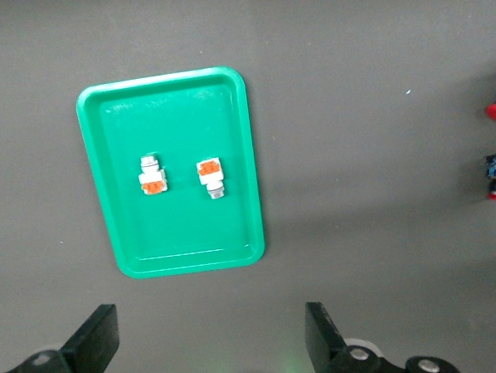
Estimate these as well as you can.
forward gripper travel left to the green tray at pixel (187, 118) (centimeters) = 37.7
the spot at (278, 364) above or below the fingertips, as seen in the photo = below
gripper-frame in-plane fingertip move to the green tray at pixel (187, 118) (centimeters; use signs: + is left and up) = (+6.6, +16.8)
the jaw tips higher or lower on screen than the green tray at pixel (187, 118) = lower
